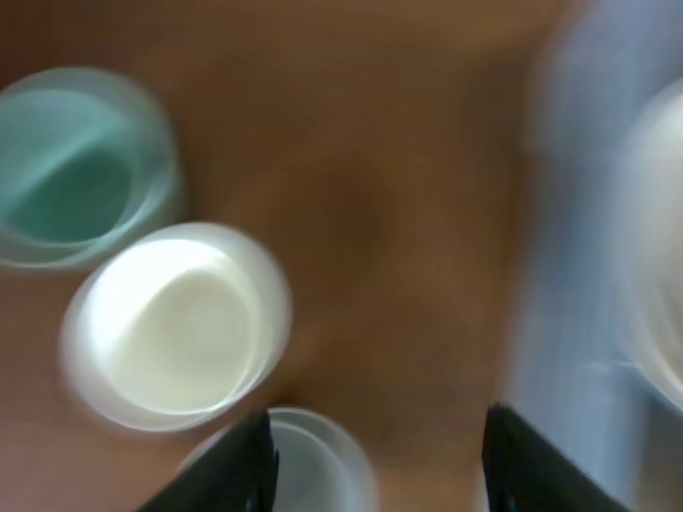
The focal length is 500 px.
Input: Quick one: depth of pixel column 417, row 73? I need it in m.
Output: 0.323 m.
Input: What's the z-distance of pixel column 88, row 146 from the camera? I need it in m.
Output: 0.266 m.
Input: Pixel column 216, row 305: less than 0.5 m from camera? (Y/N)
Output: Y.
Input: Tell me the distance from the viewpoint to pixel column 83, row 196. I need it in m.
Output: 0.267 m.
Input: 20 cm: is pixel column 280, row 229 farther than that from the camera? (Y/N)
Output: Y.
